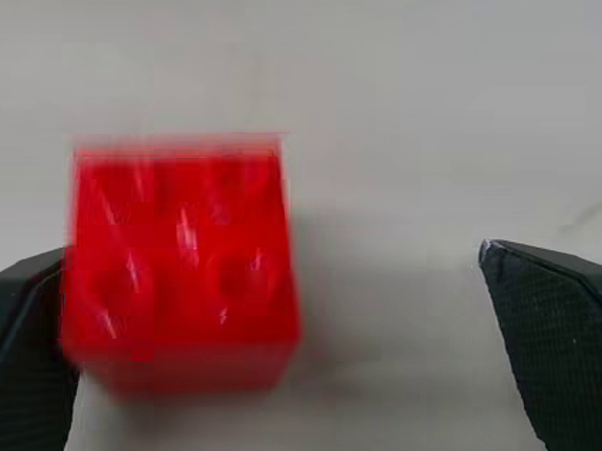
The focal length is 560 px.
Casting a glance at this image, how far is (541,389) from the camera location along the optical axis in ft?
0.288

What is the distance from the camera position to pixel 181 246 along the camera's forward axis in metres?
0.078

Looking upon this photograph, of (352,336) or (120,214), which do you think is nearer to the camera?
(120,214)

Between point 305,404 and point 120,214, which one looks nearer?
point 120,214

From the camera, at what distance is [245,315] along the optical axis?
7.6 centimetres

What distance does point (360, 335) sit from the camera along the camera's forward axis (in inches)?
4.14

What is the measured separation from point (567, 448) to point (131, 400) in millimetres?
66

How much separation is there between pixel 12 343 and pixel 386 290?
2.63 inches

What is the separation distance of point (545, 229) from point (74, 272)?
0.094 m

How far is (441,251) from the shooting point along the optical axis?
0.373ft

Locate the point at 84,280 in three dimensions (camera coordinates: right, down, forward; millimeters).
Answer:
(-29, 8, 74)

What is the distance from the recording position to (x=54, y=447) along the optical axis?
7.5 centimetres

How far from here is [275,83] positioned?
0.128 metres

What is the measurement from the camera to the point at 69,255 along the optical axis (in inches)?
3.32

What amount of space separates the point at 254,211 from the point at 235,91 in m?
0.052

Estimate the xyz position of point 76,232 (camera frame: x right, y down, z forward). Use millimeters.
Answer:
(-32, 1, 77)

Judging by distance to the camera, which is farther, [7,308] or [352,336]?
[352,336]

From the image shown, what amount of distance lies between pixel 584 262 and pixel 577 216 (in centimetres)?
4.0

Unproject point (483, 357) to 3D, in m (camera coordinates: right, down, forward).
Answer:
(0.032, 0.024, 0.106)

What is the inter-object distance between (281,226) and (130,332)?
0.026 metres

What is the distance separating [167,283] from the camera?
76 millimetres
